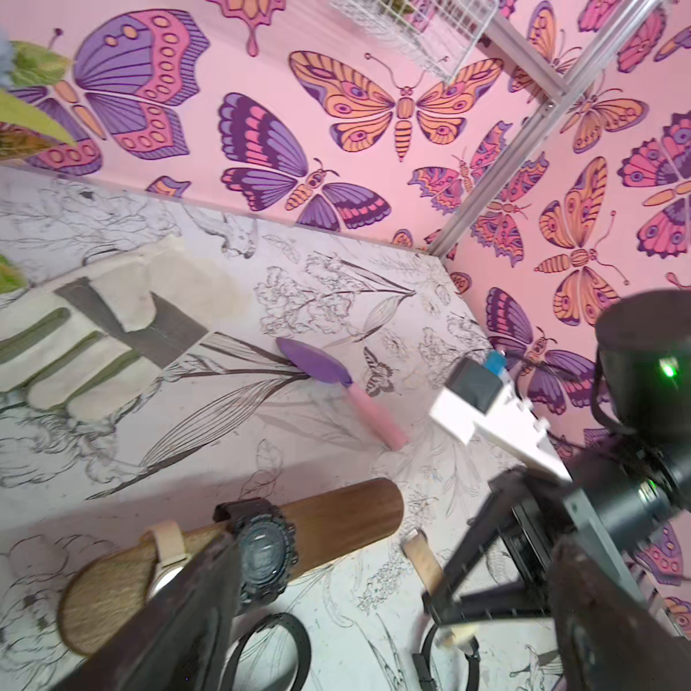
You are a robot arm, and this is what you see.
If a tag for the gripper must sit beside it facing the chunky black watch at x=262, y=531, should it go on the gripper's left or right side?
left

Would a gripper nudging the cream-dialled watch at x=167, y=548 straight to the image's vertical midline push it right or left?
right

